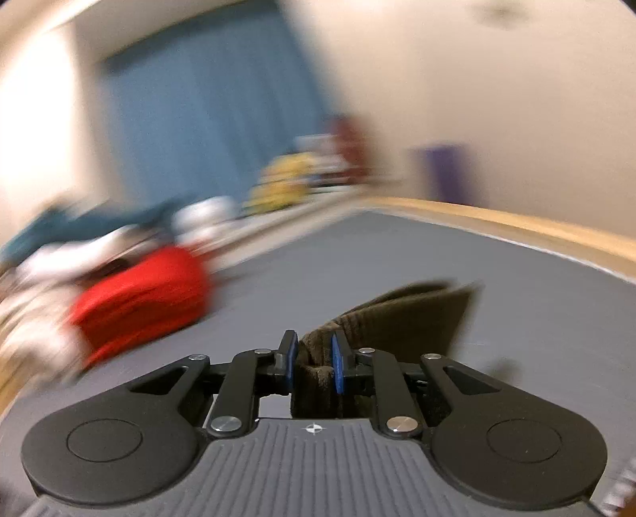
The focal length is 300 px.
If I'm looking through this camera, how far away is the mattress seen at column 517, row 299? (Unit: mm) It's about 457 millimeters away.
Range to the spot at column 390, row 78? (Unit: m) I'd say 1.380 meters.
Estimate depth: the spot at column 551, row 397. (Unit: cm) Depth: 25.7 centimeters.
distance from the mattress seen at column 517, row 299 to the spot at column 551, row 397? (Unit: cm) ~23.6 centimeters
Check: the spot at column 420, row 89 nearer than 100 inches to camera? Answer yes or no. yes
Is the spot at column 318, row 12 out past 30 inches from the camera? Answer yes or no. yes
